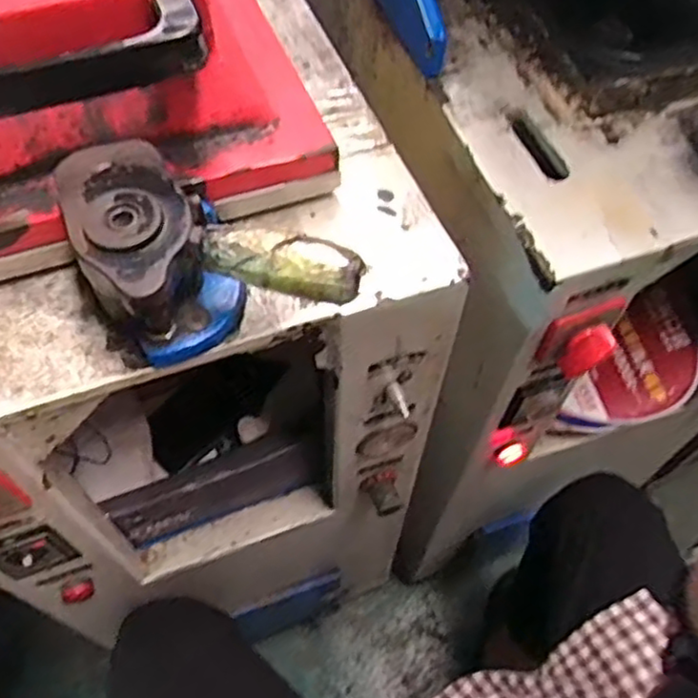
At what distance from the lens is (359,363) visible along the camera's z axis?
49.0 centimetres

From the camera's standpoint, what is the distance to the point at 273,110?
1.512ft

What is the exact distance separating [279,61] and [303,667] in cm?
94.7

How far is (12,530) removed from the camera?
49.5 centimetres

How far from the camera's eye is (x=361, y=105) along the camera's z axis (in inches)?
21.08

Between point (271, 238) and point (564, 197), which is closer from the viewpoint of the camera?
point (271, 238)

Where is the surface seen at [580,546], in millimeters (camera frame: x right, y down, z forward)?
(252, 215, 749)

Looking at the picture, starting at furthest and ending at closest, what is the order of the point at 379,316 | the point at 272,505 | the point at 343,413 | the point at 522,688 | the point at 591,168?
the point at 272,505 → the point at 522,688 → the point at 343,413 → the point at 591,168 → the point at 379,316

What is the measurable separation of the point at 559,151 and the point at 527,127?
3.6cm

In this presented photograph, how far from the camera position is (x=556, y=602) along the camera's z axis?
0.800 meters

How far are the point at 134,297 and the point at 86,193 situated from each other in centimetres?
7.7

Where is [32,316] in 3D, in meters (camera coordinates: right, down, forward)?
(-0.195, -0.020, 0.424)

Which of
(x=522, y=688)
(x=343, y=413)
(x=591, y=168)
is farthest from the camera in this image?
(x=522, y=688)

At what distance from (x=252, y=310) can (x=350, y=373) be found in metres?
0.098

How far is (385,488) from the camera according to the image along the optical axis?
0.708m

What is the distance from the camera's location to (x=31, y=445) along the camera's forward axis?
16.98 inches

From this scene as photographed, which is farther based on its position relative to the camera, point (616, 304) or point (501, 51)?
point (501, 51)

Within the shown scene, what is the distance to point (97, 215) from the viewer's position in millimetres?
373

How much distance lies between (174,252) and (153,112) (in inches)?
4.50

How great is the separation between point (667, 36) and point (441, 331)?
0.439 metres

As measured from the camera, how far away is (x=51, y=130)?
0.409 meters

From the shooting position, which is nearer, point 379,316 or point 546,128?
point 379,316

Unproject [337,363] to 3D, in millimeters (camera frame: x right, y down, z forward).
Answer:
(-8, 10, 486)
